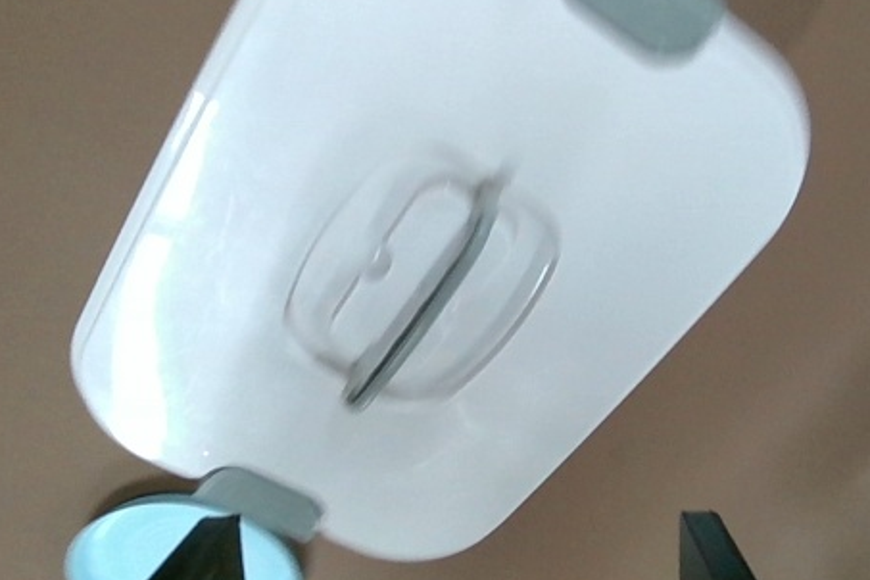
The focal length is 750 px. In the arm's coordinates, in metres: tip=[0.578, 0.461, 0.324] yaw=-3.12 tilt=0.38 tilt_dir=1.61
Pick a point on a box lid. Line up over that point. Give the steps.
Box lid: at (448, 177)
Where the gripper would land: (475, 201)
Offset right in the picture ≈ -0.011 m
Offset up in the picture ≈ 0.011 m
Picture right, in the arm's axes = (cos(yaw), sin(yaw)) = (cos(-3.12), sin(-3.12)) = (-1.000, -0.022)
Picture up, in the arm's axes = (-sin(yaw), cos(yaw)) = (0.022, -1.000)
Move = offset right × picture right + offset up × picture up = -0.011 × (-1.000, -0.022) + 0.011 × (0.022, -1.000) = (0.011, -0.011) m
New position = tip + move = (0.578, 0.461) + (0.011, -0.011) = (0.589, 0.450) m
Distance to move = √(0.011² + (-0.011)²) = 0.016 m
Lined up already (within 0.02 m)? 0.016 < 0.02, so yes
